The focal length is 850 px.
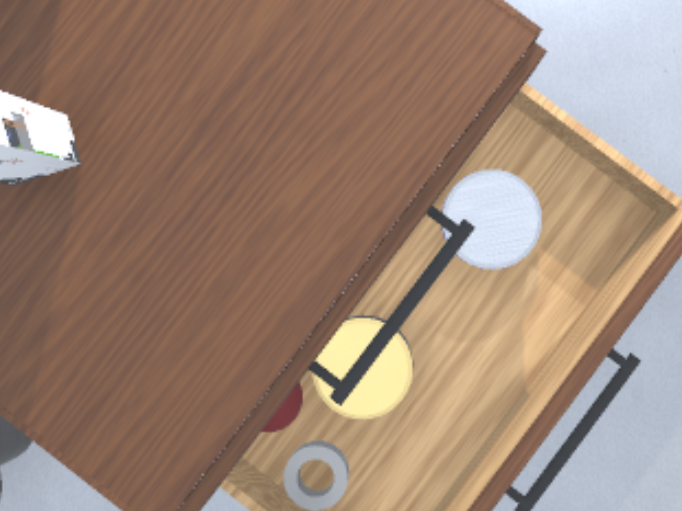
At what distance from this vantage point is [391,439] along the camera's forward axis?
2.491 feet

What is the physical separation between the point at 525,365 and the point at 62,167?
414 millimetres

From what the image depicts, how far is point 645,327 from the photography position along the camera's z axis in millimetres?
746

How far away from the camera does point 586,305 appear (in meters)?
0.74

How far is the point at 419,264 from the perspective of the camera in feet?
2.48

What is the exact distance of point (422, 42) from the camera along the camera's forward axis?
571 mm

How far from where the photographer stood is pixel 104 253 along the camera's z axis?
0.59 metres

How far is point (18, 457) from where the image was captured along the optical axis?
0.80 meters

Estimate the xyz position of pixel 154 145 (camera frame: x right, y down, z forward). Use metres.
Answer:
(-0.126, -0.075, 0.588)

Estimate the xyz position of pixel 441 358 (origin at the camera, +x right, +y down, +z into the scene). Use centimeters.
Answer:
(9.0, 9.0, 75.4)

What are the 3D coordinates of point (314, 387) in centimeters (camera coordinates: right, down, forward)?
(-2.2, 11.5, 76.5)

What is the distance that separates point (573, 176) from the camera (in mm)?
742

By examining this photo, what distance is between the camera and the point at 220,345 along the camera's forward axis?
586 mm
